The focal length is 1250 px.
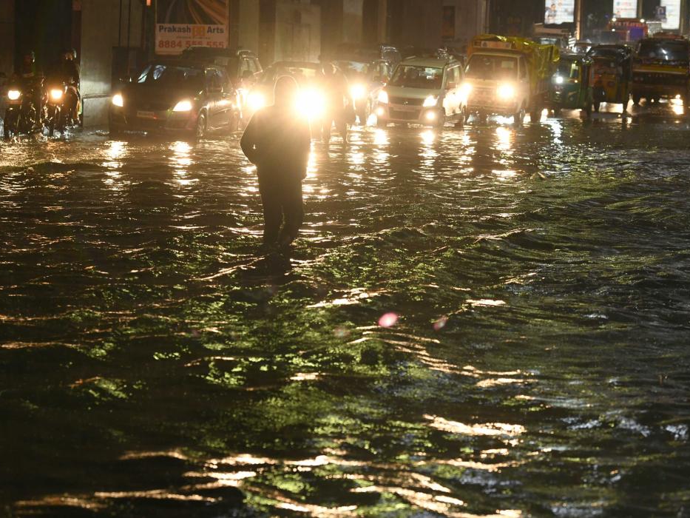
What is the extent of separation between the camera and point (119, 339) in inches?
320

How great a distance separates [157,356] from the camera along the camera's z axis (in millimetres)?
7691

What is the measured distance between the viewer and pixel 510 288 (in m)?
10.5

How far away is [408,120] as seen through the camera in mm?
32432

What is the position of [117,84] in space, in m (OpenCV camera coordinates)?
(-5.51, -4.23, 30.35)

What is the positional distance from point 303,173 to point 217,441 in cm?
666

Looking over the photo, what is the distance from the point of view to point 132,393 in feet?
22.4

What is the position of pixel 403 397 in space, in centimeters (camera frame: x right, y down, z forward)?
(32, 77, 690)

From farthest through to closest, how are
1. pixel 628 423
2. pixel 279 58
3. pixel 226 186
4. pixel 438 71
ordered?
pixel 279 58
pixel 438 71
pixel 226 186
pixel 628 423

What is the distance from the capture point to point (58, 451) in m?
5.75

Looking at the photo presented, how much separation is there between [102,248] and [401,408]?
19.5 ft

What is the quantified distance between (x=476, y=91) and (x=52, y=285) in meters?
26.5

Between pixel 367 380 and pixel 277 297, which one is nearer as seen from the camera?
pixel 367 380

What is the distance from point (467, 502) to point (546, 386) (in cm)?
212

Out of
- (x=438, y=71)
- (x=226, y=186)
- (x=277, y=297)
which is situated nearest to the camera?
(x=277, y=297)

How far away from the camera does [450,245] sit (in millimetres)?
12856

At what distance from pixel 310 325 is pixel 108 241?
4.21 meters

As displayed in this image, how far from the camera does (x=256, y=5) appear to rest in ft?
146

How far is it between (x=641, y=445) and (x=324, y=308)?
3.64 metres

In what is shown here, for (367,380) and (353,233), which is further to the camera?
(353,233)

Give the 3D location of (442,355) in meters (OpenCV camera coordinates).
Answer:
(0.62, 0.62, 7.98)

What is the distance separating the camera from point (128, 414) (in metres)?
6.41

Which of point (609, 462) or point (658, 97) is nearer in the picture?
point (609, 462)
